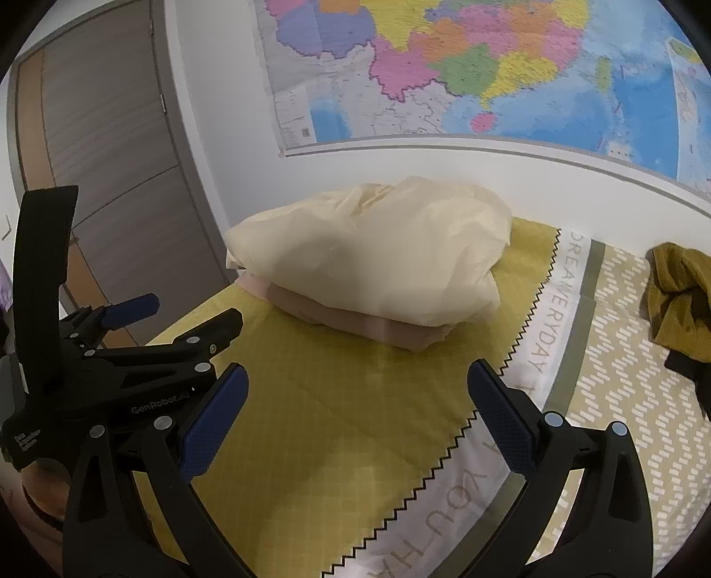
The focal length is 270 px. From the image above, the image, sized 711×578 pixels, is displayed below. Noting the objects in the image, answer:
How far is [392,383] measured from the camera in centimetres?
21.8

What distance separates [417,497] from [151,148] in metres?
1.383

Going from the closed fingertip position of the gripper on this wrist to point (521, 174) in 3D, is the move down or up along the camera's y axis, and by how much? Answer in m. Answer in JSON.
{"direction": "up", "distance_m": 0.186}

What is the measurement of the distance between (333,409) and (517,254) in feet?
0.897

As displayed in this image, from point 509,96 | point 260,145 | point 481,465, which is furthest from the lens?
point 260,145

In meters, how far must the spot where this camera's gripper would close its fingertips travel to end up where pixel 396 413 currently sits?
0.090

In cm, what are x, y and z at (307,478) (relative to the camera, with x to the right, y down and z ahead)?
(-3.5, 13.1, 16.0)

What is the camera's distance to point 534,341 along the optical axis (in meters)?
0.211

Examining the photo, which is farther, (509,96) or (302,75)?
(302,75)

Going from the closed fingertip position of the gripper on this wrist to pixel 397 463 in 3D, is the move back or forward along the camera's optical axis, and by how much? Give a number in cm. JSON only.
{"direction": "forward", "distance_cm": 3.2}

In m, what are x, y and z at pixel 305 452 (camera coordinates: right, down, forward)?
(-0.038, 0.119, 0.178)

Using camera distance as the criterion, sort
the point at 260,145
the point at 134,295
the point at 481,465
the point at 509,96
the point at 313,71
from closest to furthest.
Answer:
the point at 481,465 < the point at 509,96 < the point at 313,71 < the point at 260,145 < the point at 134,295

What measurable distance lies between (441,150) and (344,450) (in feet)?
1.226

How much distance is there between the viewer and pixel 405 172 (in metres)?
0.396

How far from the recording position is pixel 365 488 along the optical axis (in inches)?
5.88

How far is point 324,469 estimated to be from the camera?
0.165 metres

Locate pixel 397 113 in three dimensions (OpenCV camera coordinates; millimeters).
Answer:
(60, -266, 339)

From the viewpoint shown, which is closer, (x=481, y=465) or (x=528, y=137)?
(x=481, y=465)

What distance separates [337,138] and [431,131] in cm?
19.2

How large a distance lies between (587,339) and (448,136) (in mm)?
300

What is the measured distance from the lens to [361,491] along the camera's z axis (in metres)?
0.148

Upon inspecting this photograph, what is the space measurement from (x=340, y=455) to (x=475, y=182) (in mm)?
355

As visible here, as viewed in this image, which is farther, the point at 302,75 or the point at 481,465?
the point at 302,75

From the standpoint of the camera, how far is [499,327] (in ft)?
0.777

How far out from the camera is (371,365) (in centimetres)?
23.7

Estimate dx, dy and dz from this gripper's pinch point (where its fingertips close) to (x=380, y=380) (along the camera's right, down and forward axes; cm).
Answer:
(1.9, 3.7, 9.3)

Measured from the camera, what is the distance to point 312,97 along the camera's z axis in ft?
1.352
